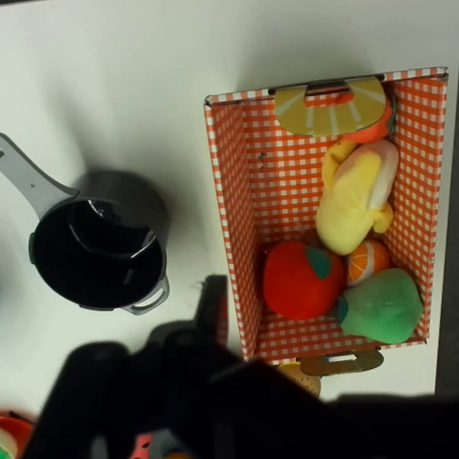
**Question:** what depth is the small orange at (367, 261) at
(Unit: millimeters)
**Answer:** 469 mm

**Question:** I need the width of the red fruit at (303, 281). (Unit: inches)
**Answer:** 3.2 in

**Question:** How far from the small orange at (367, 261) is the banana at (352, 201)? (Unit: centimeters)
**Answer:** 8.2 cm

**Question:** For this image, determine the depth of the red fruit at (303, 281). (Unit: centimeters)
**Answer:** 43.8 cm

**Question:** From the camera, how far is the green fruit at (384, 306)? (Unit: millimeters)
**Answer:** 418 mm

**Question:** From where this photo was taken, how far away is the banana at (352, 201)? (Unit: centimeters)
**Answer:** 41.5 cm

